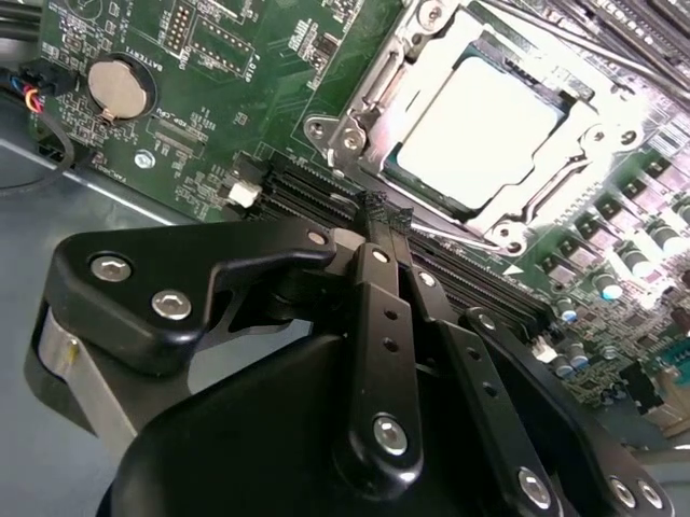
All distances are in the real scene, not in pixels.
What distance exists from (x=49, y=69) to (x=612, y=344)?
10.37 inches

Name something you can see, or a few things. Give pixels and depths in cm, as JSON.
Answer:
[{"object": "cpu cover", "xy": [404, 53], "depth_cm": 13.4}, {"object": "round coin battery", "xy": [116, 88], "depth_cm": 14.6}]

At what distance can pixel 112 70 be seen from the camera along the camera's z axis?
0.143m

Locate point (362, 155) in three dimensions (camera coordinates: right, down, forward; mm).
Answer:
(7, -36, 153)

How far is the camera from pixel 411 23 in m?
0.128

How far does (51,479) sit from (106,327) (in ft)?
0.970

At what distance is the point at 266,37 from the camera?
139 mm

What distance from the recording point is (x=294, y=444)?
2.48 inches

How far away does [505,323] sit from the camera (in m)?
0.199

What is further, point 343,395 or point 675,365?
point 675,365

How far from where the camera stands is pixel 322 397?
0.240 ft

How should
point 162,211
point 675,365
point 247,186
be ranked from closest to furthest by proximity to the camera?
1. point 247,186
2. point 162,211
3. point 675,365

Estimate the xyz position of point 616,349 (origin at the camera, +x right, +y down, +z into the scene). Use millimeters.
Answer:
(135, 46, 210)

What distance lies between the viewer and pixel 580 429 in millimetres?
88

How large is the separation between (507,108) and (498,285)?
8.1 centimetres

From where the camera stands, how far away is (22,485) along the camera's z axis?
0.926ft

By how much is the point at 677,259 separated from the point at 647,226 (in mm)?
24

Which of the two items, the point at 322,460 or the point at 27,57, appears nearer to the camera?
the point at 322,460
